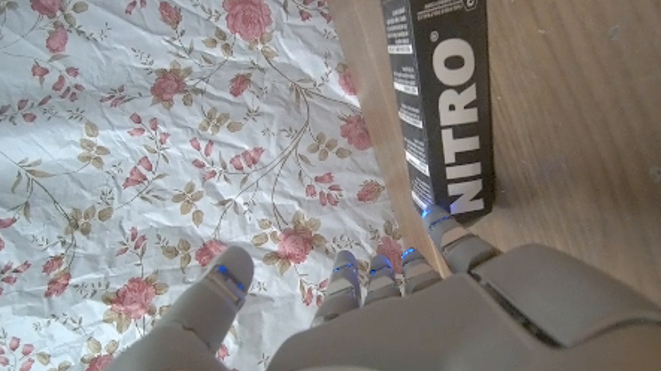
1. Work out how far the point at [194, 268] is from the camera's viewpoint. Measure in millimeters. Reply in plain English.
The depth of the point at [194, 268] is 511 mm.
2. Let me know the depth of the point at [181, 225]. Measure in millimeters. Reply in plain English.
Measured from the camera, the point at [181, 225] is 540 mm away.
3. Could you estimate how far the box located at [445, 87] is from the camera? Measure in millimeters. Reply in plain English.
The box located at [445, 87] appears at a camera distance of 174 mm.
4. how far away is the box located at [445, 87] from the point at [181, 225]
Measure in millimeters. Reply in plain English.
The vector from the point at [181, 225] to the box located at [445, 87] has a length of 478 mm.
